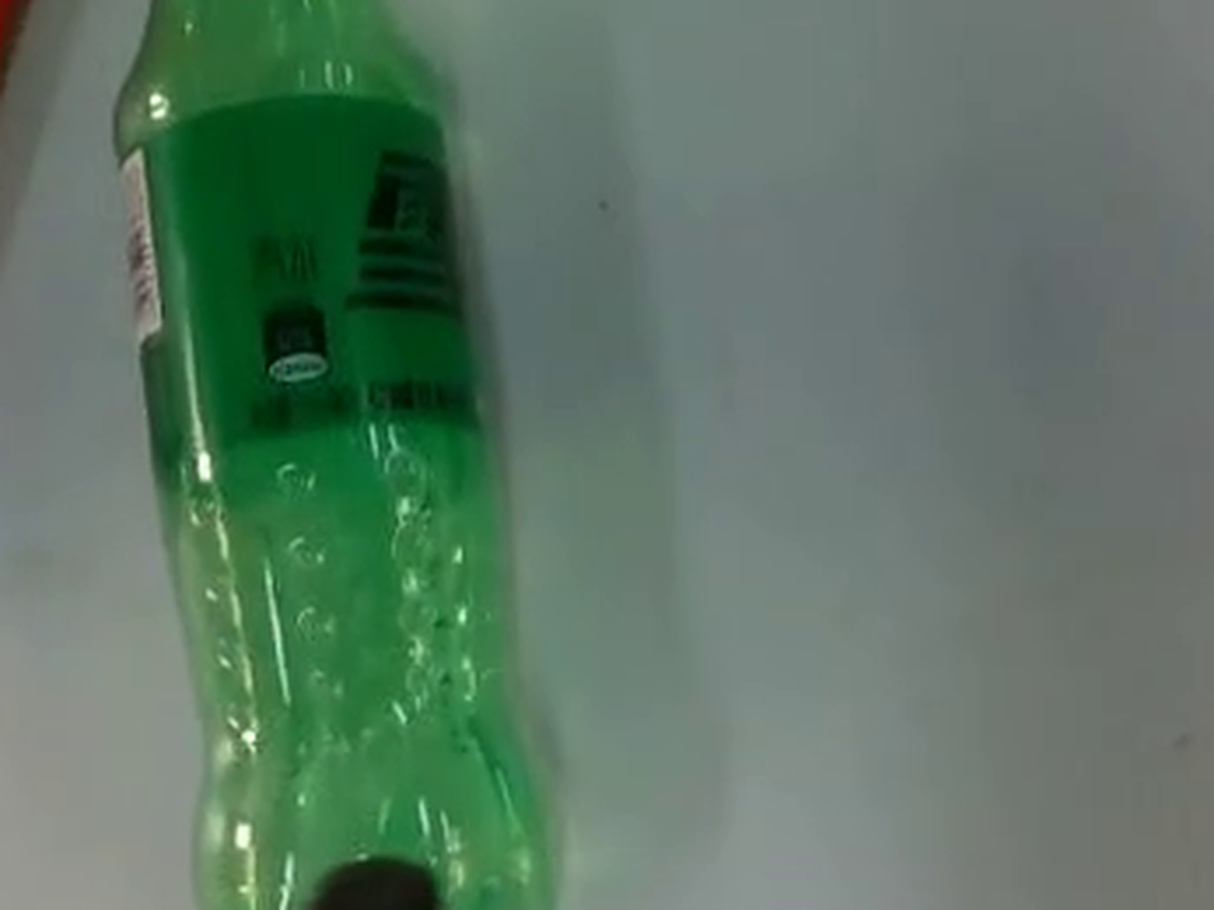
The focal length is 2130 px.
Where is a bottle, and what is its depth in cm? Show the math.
Location: (299, 288)
Edges: (145, 376), (469, 341)
Apparent size = √((469 - 145)² + (376 - 341)²) = 326 px
Physical size ≈ 5.7 cm
Depth = focal length × physical size / apparent size = 2130 × 5.7 / 326 = 37.2 cm
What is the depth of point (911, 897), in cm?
38.8
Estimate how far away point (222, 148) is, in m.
0.372
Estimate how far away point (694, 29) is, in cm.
42.6
